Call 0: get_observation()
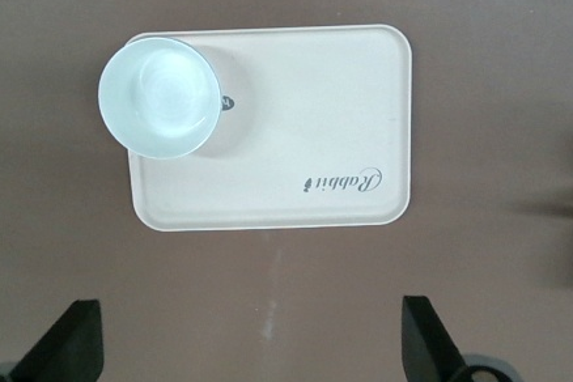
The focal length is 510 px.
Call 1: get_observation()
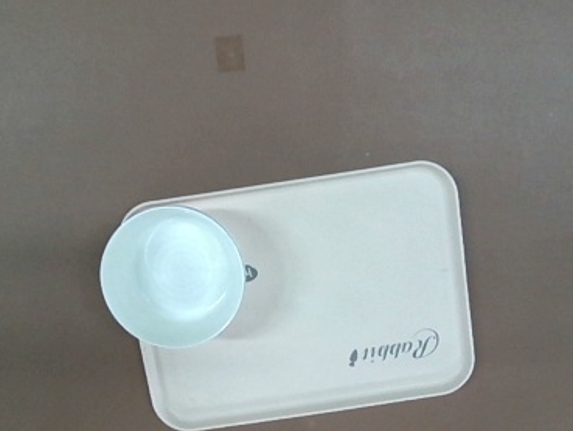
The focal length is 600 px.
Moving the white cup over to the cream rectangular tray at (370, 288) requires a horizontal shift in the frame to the right.
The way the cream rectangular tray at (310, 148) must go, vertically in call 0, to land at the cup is up.
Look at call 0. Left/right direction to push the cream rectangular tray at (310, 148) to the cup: left.
